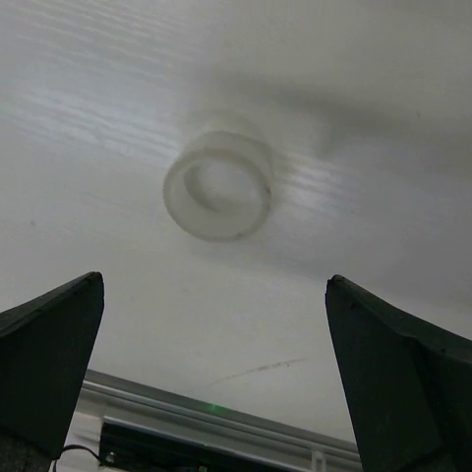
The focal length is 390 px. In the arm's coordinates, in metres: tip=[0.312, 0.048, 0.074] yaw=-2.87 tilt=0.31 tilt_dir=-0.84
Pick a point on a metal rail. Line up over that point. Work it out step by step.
Metal rail: at (229, 413)
Spot straight below the gripper: (233, 207)
Offset right in the picture ~ -0.002 m
Offset up in the picture ~ -0.203 m
Picture right, in the arm's axes = (cos(yaw), sin(yaw)) = (cos(-2.87), sin(-2.87)) = (-0.963, -0.268)
Picture up, in the arm's axes = (-sin(yaw), cos(yaw)) = (0.268, -0.963)
Move = offset right * picture right + offset up * picture up = -0.002 * (-0.963, -0.268) + (-0.203) * (0.268, -0.963) = (-0.052, 0.196) m
New position = tip + move = (0.312, 0.048) + (-0.052, 0.196) = (0.260, 0.244) m
Distance to move = sqrt((-0.052)**2 + 0.196**2) = 0.203 m
Lined up to begin with (within 0.02 m)? 0.203 >= 0.02, so no
